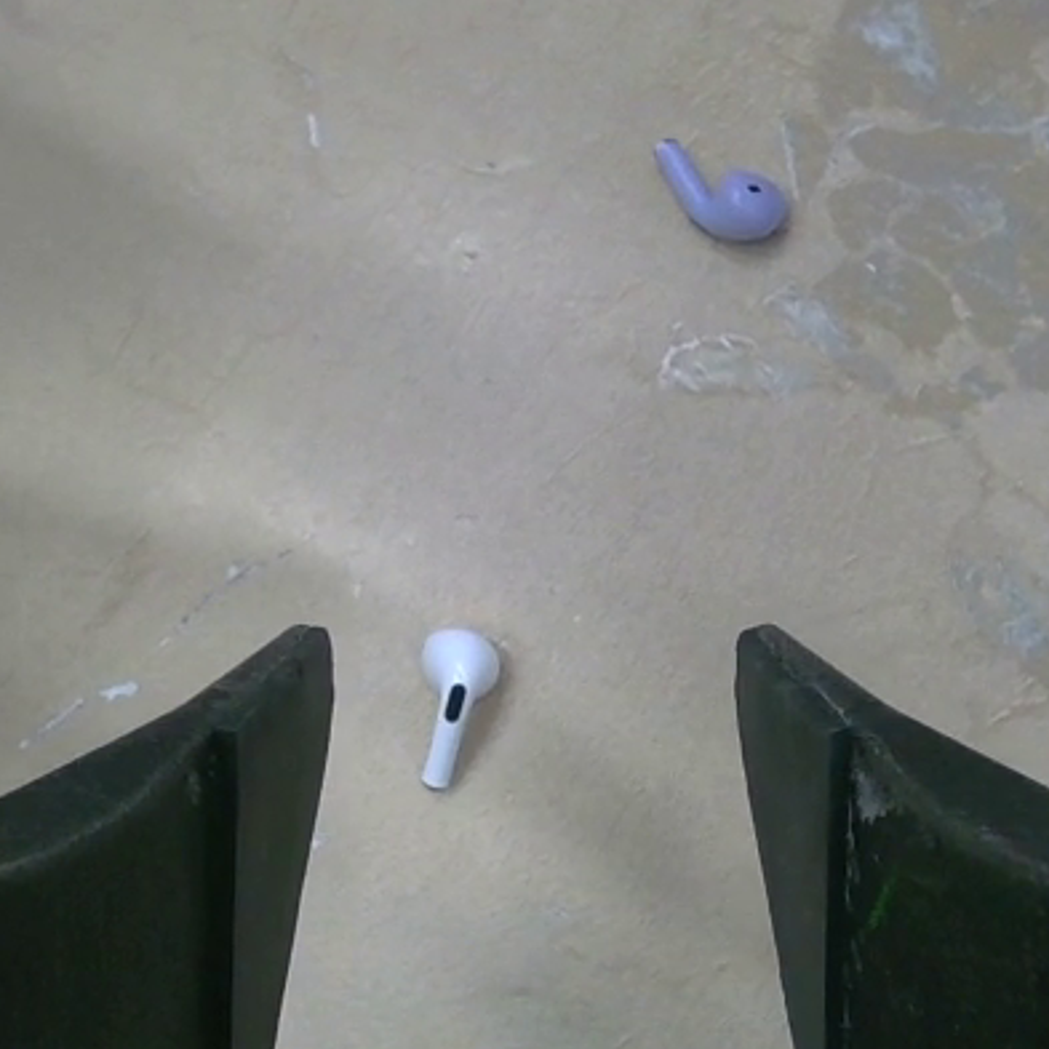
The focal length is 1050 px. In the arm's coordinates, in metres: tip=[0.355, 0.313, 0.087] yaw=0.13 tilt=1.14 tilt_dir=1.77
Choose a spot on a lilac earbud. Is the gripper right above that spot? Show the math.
Lilac earbud: pixel (746, 209)
Where the gripper would land: (588, 696)
Offset right in the image ≈ 0.037 m
Offset up in the image ≈ 0.101 m
Image right, in the arm's axes = (cos(yaw), sin(yaw)) = (cos(0.13), sin(0.13)) = (0.992, 0.130)
Image up, in the arm's axes = (-sin(yaw), cos(yaw)) = (-0.130, 0.992)
Move = offset right × image right + offset up × image up = 0.037 × (0.992, 0.130) + 0.101 × (-0.130, 0.992) = (0.024, 0.105) m
Goal = tip + move = (0.355, 0.313) + (0.024, 0.105) = (0.379, 0.418) m
Length of the move = √(0.024² + 0.105²) = 0.108 m
Lined up (within 0.02 m)? 0.108 ≥ 0.02, so no
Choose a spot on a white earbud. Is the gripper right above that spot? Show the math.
White earbud: pixel (460, 663)
Where the gripper would land: (588, 696)
Offset right in the image ≈ -0.024 m
Offset up in the image ≈ 0.006 m
Image right, in the arm's axes = (cos(yaw), sin(yaw)) = (cos(0.13), sin(0.13)) = (0.992, 0.130)
Image up, in the arm's axes = (-sin(yaw), cos(yaw)) = (-0.130, 0.992)
Move = offset right × image right + offset up × image up = -0.024 × (0.992, 0.130) + 0.006 × (-0.130, 0.992) = (-0.025, 0.003) m
Goal = tip + move = (0.355, 0.313) + (-0.025, 0.003) = (0.330, 0.316) m
Length of the move = √((-0.025)² + 0.003²) = 0.025 m
Lined up (within 0.02 m)? 0.025 ≥ 0.02, so no
